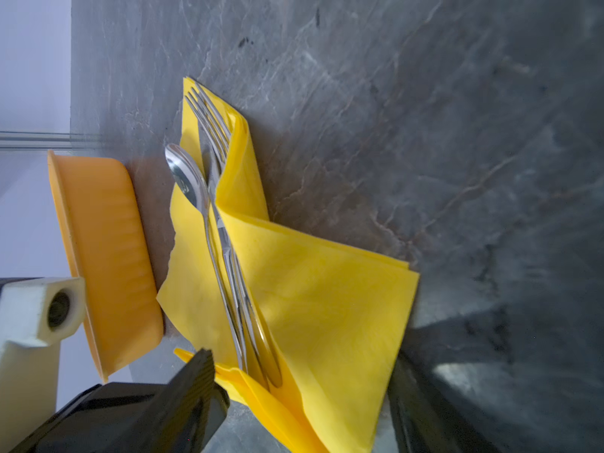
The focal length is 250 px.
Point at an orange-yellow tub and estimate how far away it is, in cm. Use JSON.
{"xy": [109, 243], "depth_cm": 26.5}
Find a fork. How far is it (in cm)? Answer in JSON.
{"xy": [211, 118], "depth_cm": 15.0}
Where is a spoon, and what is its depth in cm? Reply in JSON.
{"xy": [184, 176], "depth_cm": 16.4}
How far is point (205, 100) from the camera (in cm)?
15.3
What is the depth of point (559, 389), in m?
0.064
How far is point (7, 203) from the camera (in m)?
0.576
